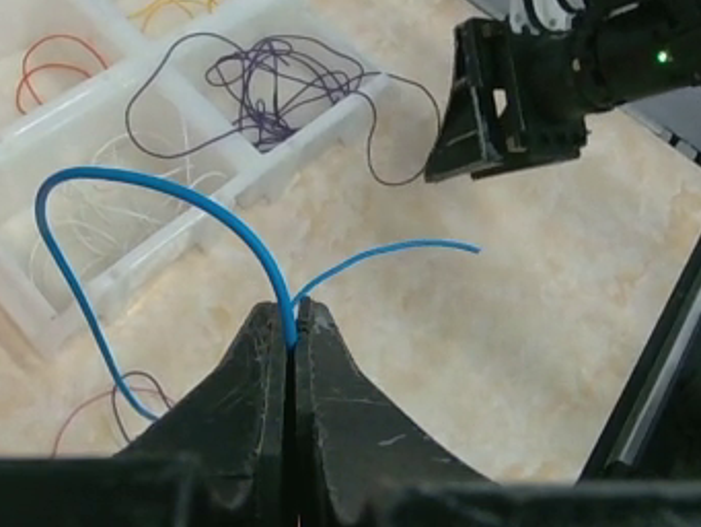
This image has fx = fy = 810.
Pixel (315, 371) appears at a camera distance of 10.8 centimeters.
The range from the camera to pixel (644, 519) is 3.4 centimeters.
From the viewpoint of this photo, pixel (15, 435) is 50.6 centimeters away.
Pixel (562, 239) has a depth from the camera of 70.3 centimeters.
From the lens, pixel (691, 283) is about 72.6 centimeters away.
From where the picture was taken, pixel (644, 145) is about 78.2 centimeters away.
The real-world distance between pixel (562, 239) and pixel (15, 435) is approximately 46.1 centimeters.
From where the picture was taken, pixel (461, 27) is about 55.8 centimeters away.
